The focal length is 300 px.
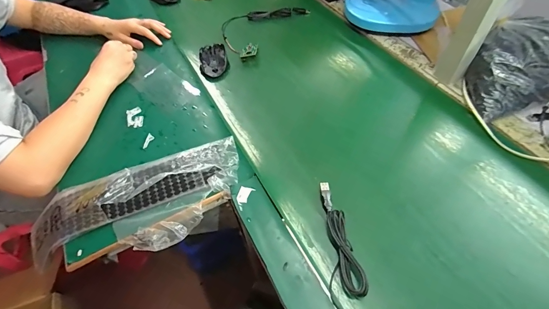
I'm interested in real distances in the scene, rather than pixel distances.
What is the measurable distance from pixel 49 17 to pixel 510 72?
1008mm

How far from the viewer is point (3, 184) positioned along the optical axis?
458 mm

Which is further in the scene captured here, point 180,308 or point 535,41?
point 180,308

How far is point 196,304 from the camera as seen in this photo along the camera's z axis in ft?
3.590

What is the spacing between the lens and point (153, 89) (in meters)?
0.623

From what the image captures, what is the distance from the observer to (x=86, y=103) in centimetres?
55.8

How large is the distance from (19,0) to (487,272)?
109.3cm

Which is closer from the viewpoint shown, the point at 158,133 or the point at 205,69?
the point at 158,133

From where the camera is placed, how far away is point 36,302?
718mm

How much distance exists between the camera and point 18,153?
1.509 feet

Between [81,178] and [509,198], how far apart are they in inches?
26.92

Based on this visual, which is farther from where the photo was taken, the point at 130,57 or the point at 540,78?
the point at 130,57

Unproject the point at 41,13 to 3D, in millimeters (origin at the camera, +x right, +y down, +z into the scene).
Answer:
(-583, -351, 729)

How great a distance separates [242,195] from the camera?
1.551ft

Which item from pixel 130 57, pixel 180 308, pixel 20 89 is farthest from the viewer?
pixel 180 308

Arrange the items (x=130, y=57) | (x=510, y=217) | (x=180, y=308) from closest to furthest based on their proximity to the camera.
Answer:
(x=510, y=217), (x=130, y=57), (x=180, y=308)

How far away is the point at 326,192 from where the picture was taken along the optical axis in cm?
46.9

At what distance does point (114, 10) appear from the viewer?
85.5 centimetres

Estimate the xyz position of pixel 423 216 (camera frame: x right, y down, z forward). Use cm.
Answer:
(23.3, 9.6, 48.5)

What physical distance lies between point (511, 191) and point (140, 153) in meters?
0.599

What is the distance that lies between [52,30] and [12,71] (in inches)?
23.95

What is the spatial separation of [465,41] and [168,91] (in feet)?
1.843

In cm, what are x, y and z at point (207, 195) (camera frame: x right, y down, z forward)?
(-10.5, 6.4, 47.5)
